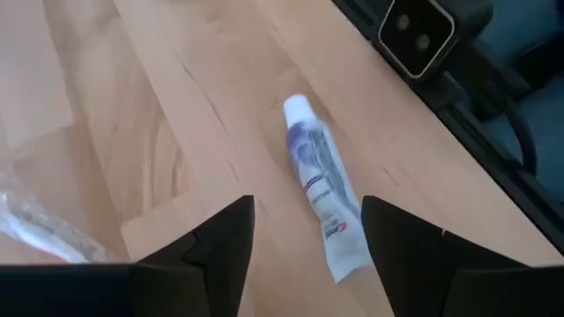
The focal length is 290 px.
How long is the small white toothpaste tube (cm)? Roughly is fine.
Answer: 10 centimeters
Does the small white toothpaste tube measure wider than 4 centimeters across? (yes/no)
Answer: no
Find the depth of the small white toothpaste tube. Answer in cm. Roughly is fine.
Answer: 15 centimeters
